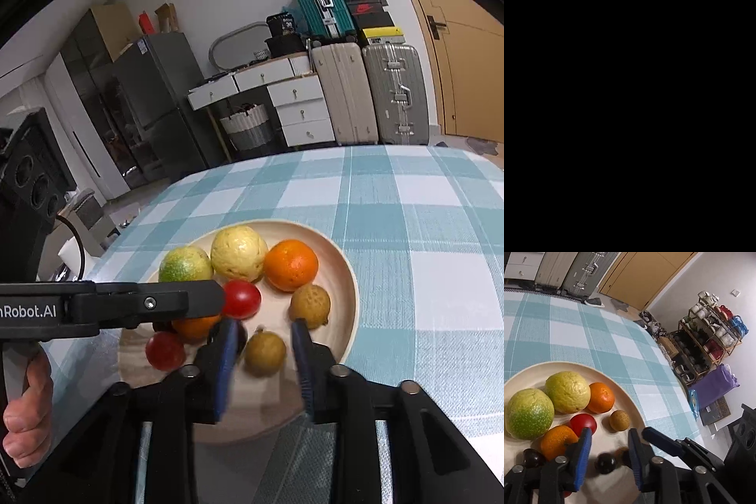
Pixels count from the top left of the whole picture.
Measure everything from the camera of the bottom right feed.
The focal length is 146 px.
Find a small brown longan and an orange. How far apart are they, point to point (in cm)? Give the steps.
Small brown longan: at (619, 420), depth ≈ 20.7 cm
Orange: at (601, 398), depth ≈ 20.1 cm
Offset in the image plane ≈ 4.1 cm
Depth offset = 20.7 - 20.1 = 0.6 cm
Total distance = √(offset in the image plane² + depth offset²) = √(4.1² + 0.6²) = 4.1 cm
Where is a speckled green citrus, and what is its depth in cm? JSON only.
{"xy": [529, 414], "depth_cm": 12.2}
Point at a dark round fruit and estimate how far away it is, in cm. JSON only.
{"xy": [605, 463], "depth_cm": 14.9}
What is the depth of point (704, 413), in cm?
160.8
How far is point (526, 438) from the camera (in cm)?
12.8
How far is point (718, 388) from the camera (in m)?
1.322
